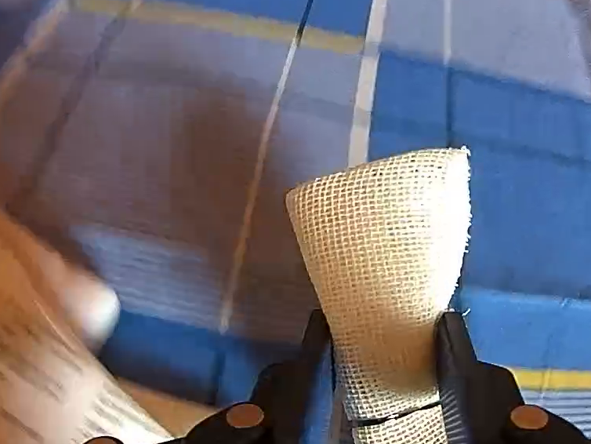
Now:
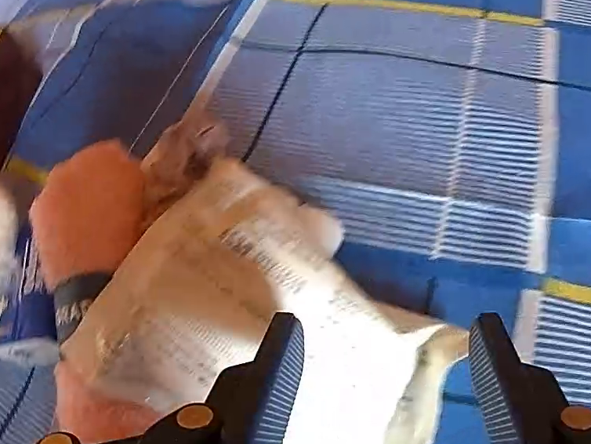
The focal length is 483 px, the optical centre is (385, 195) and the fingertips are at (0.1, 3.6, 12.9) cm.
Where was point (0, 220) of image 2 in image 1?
out of view
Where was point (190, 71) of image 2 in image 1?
out of view
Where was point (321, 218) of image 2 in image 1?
[91, 283]
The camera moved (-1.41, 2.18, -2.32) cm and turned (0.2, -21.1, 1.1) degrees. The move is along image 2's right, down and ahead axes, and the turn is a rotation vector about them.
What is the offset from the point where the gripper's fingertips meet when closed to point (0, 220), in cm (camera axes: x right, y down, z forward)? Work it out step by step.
Match in image 1: out of view, so can't triangulate
Depth ~ 16.3 cm
Right of the camera ~ -17.0 cm
Down from the camera ~ 1.1 cm
From the fingertips = (right, down, depth) - fingertips = (-17.0, 1.1, 16.3) - (0.1, 3.6, 12.9) = (-17.1, -2.5, 3.4) cm
Would closing now pinch that exact spot? no
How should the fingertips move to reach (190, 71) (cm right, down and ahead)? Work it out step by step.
Match in image 1: out of view, so can't triangulate
Depth ~ 25.4 cm
Right of the camera ~ -11.1 cm
Down from the camera ~ -7.1 cm
From the fingertips = (right, down, depth) - fingertips = (-11.1, -7.1, 25.4) - (0.1, 3.6, 12.9) = (-11.2, -10.7, 12.5) cm
Would closing now pinch that exact spot? no
